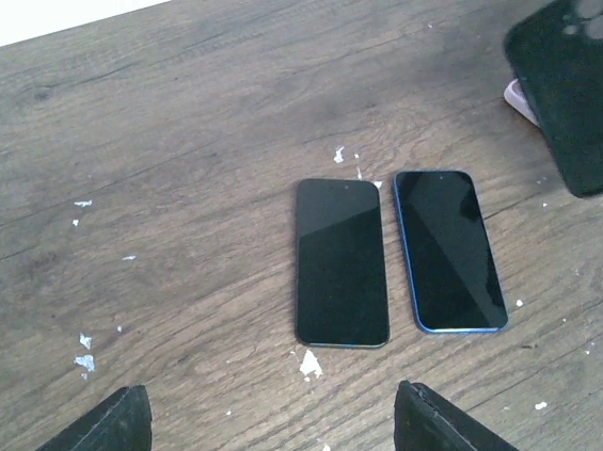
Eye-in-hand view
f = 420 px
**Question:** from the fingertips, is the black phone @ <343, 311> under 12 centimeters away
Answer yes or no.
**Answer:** No.

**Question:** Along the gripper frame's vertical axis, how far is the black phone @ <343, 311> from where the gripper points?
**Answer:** Down by 10.0 centimeters.

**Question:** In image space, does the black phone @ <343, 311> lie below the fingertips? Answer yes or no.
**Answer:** No.

